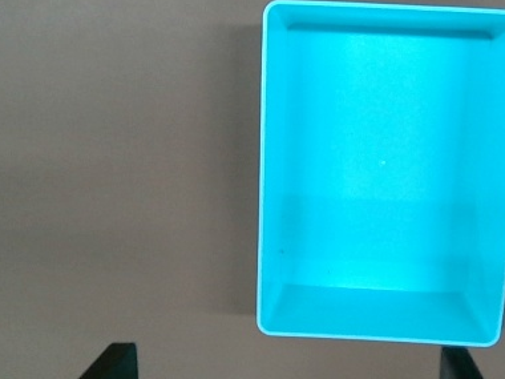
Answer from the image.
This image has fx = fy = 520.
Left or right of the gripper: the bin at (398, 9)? right
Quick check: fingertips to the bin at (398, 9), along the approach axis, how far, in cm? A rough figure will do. 30
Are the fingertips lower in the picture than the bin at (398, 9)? yes
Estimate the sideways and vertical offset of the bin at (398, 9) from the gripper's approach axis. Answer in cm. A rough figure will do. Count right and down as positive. [7, -16]
